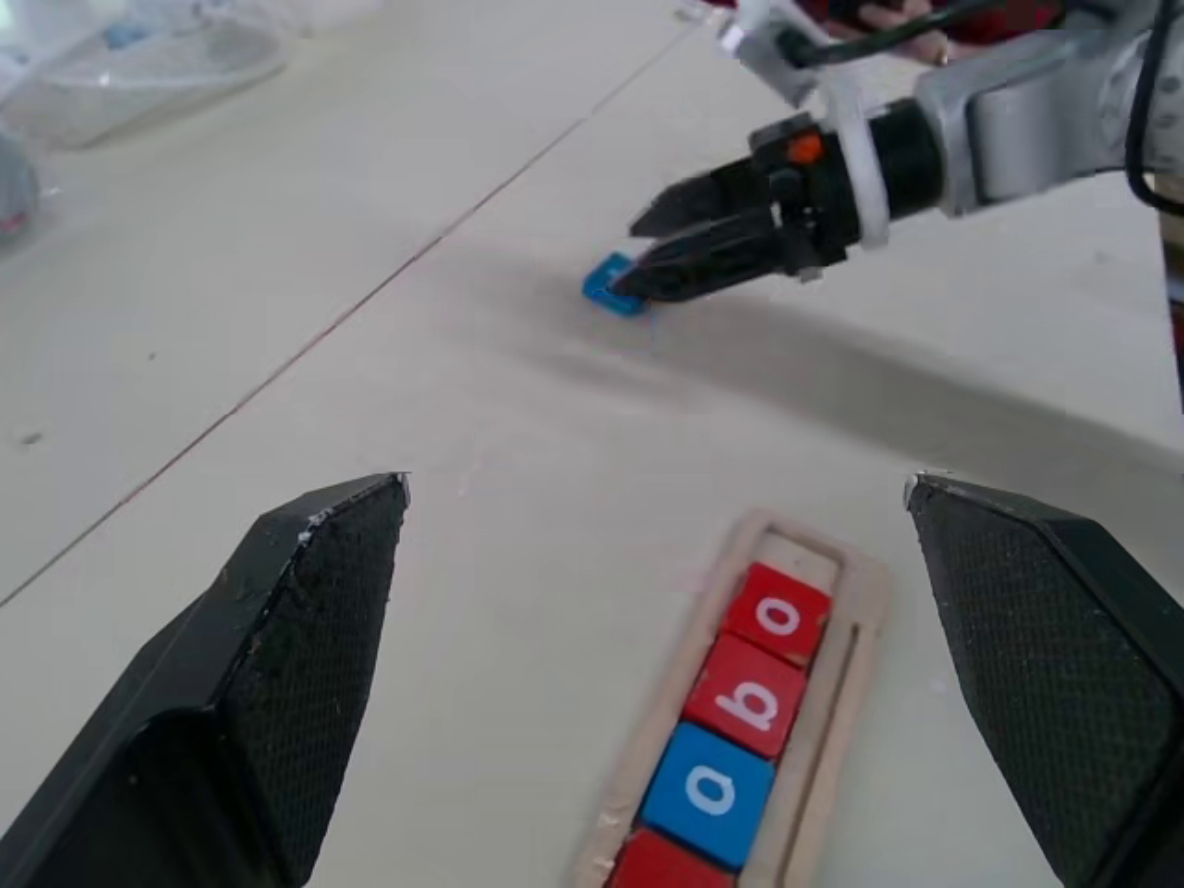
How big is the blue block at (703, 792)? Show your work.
Real size ≈ 3.2 cm
Opposite edges: (657, 769), (759, 821)
Size in the image = sqrt((759 - 657)^2 + (821 - 769)^2) = 114 px
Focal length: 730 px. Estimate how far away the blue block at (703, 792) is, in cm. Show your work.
Distance = focal length * real size / size in the image = 730 * 3.2 / 114 = 20.5 cm
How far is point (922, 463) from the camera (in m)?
0.32
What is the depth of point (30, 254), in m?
0.33
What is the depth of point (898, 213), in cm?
29.3
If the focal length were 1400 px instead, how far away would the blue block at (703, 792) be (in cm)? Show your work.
Distance = focal length * real size / size in the image = 1400 * 3.2 / 114 = 39.3 cm
